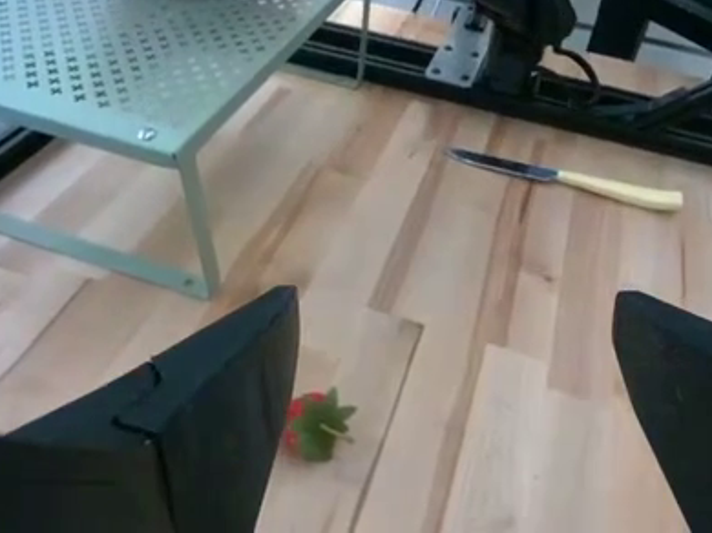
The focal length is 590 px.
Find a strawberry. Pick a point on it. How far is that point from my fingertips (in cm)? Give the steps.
Where the fingertips would meet: pixel (460, 313), depth: about 11.0 cm
Strawberry: pixel (313, 422), depth: about 31.9 cm
Ahead = object depth - fingertip depth = 31.9 - 11.0 = 20.9 cm
Right of the fingertips: about -6.0 cm
Down from the fingertips: about 9.6 cm
Straight-line distance = sqrt(ahead^2 + right^2 + down^2) = sqrt(20.9^2 + (-6.0)^2 + 9.6^2) = 23.8 cm
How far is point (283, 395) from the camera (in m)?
0.096
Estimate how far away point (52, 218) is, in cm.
44.5
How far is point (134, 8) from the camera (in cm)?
41.5
